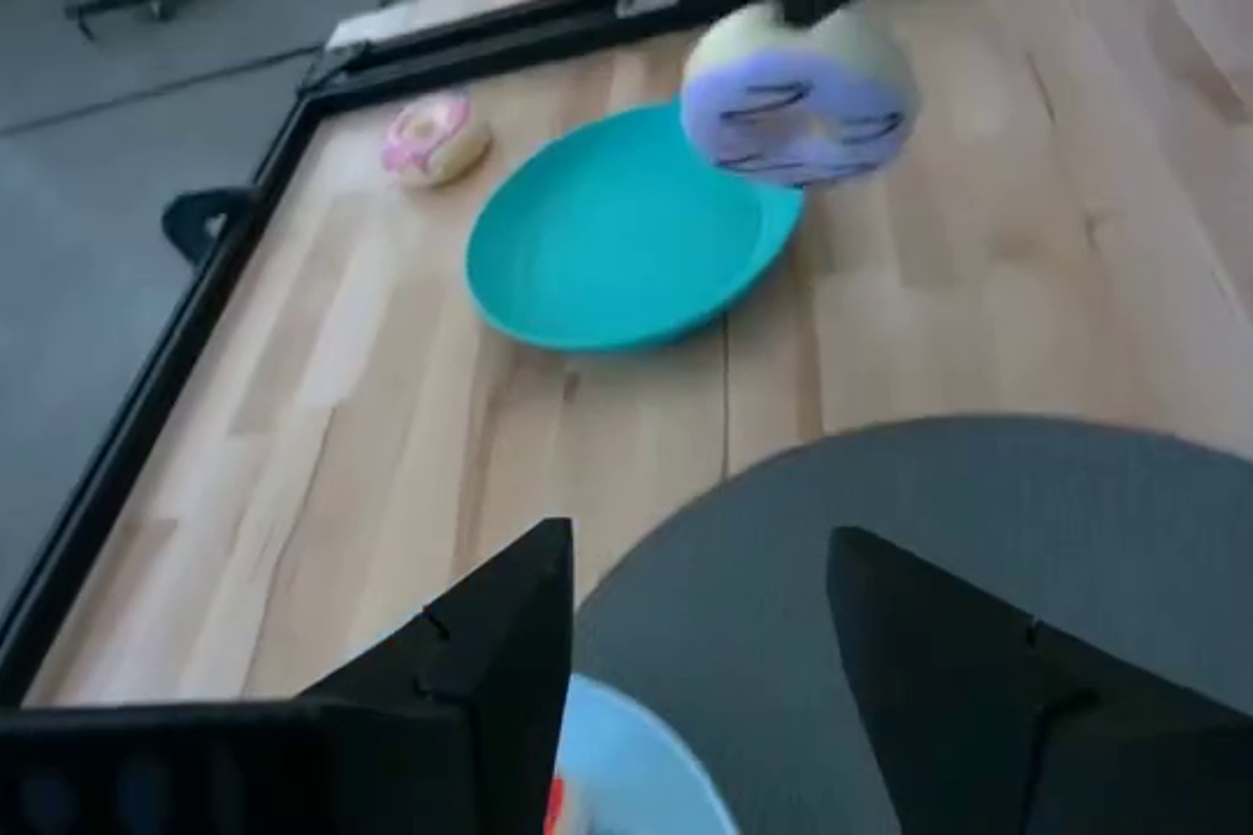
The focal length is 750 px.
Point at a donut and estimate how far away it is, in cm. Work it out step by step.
Location: (799, 93)
Edges: (681, 93), (915, 100)
Apparent size = sqrt((915 - 681)^2 + (100 - 93)^2) = 234 px
Actual size: about 7.6 cm
Distance from the camera = focal length * actual size / apparent size = 750 * 7.6 / 234 = 24.4 cm
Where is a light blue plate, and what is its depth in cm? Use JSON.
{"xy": [627, 235], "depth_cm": 44.3}
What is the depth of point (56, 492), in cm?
172.4
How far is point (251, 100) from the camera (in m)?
2.66
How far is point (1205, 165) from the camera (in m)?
0.36
